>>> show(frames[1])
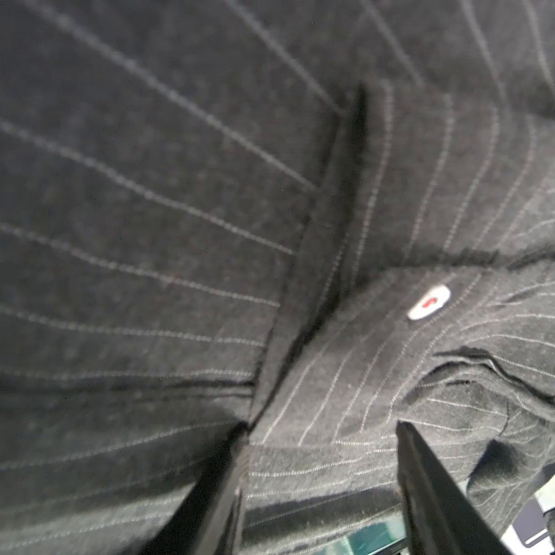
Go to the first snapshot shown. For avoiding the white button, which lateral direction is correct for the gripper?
Left.
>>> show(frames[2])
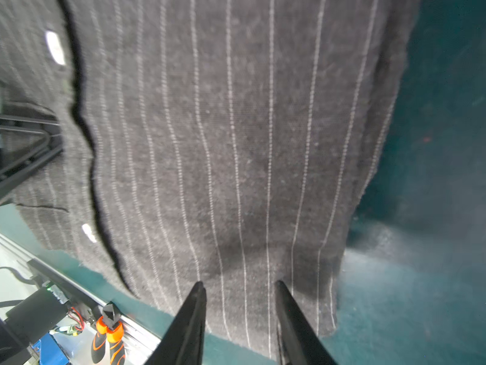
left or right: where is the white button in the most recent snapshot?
Left.
